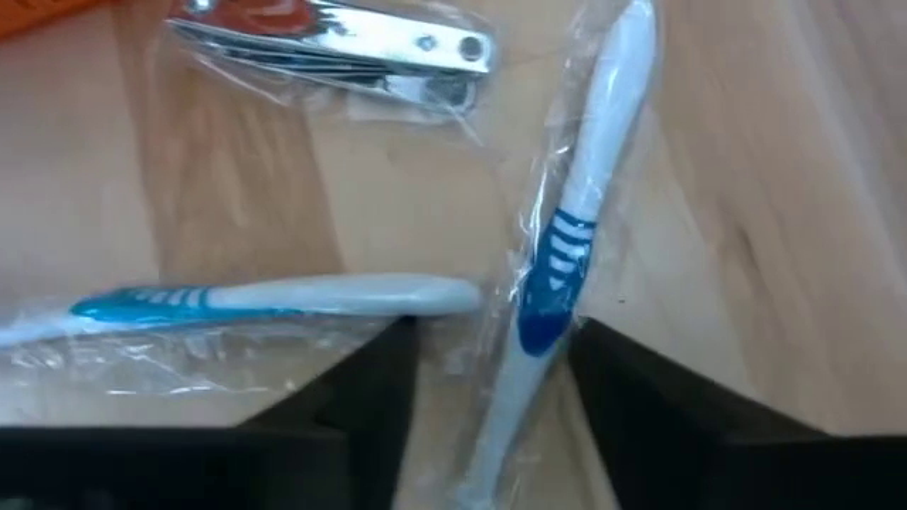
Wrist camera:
Q: If I tell you to grab whichever is farther left in the image, which do you take, the wrapped nail clipper at (355, 51) or the toothbrush handle at (527, 333)?
A: the wrapped nail clipper
Q: If the wrist rolled 180 degrees so the camera is upside down, would the wrapped nail clipper at (355, 51) show up to the right or left of the toothbrush handle at (527, 333)?
A: right
